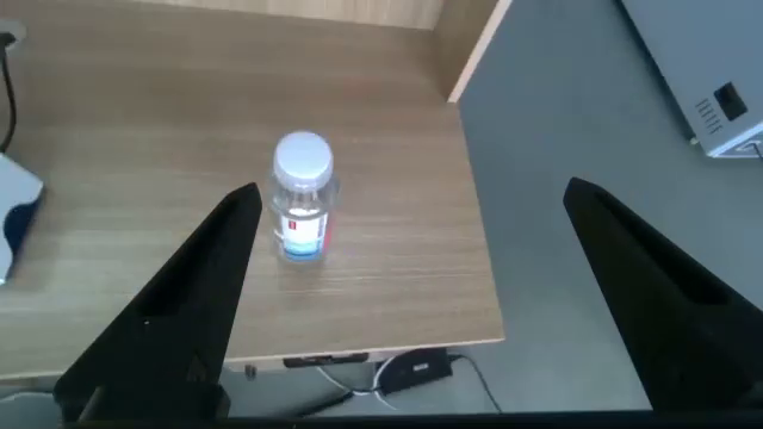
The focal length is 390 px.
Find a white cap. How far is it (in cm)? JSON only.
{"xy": [303, 159], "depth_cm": 29.3}
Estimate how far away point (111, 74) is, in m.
0.465
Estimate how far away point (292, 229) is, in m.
0.319
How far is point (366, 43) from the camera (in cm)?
57.6
